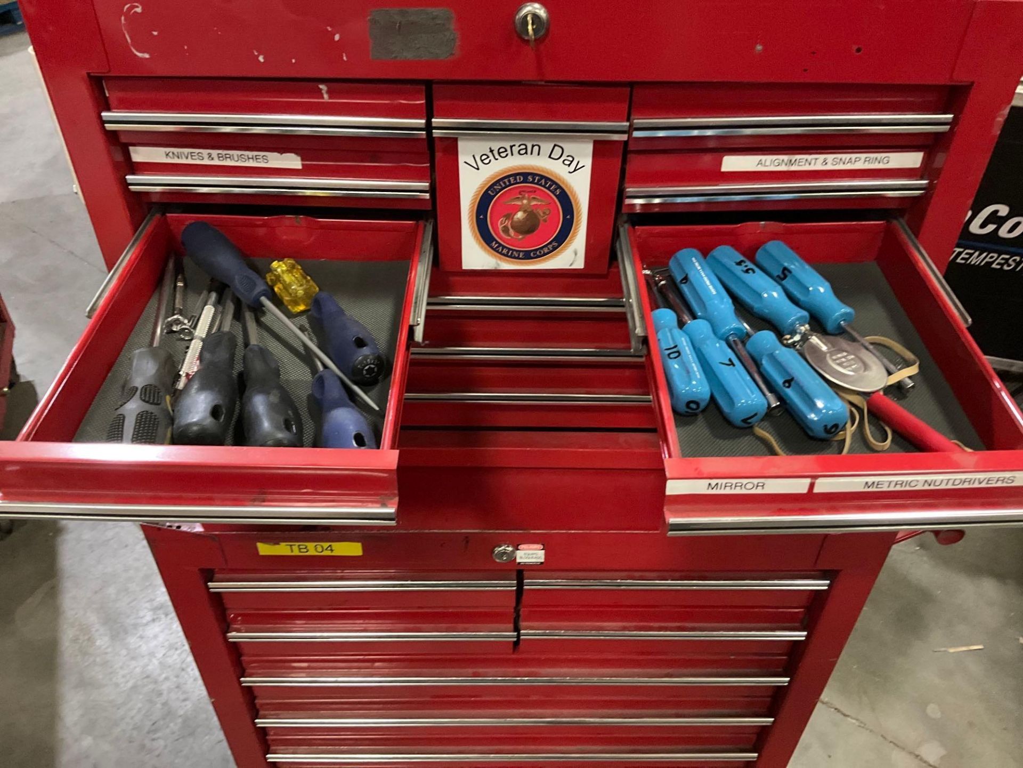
> How far is the screwdriver shaft @ (317, 351) from the blue handled screwdriver @ (249, 285)?
8.4 cm.
> distance from camera to the chrome drawer pull @ (511, 680)?
100.7 cm.
> Looking at this photo, would you say the red drawer front @ (511, 669) is nearer to the camera than the drawer label @ (823, 162)? (Y/N)
N.
> Please report the distance between the lens and the blue handled screwdriver @ (249, 285).
82.5 cm.
> The drawer label @ (823, 162) from the red drawer front @ (511, 669), distance?
51.4 cm.
> What's the depth to the screwdriver shaft @ (317, 351)?
78.9 cm.
> Not the pixel distance, the real one: how far is pixel (68, 419) from the chrome drawer pull @ (511, 680)?
46.7 cm.
> I'd like to know the distance between pixel (313, 102) and pixel (706, 303).
32.2 cm.
